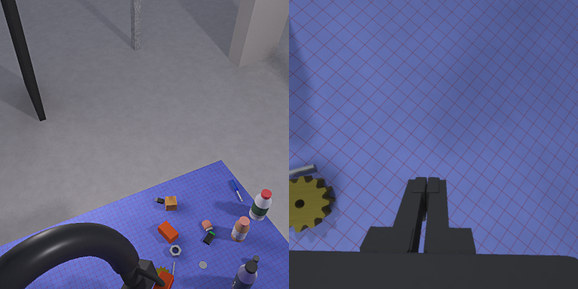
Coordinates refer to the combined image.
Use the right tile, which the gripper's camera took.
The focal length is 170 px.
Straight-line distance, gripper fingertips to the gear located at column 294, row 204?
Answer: Measured at the fingertips, my distance to the gear located at column 294, row 204 is 0.123 m.
